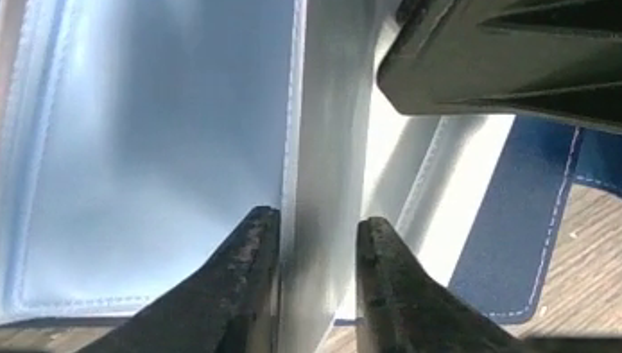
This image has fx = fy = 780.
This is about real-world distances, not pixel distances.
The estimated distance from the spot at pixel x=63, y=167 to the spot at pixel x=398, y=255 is 2.6 in.
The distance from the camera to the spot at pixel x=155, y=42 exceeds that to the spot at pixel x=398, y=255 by 1.1 in.
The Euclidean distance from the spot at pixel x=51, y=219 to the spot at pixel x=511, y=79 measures 3.6 in.
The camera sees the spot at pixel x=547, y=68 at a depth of 5.5 in.
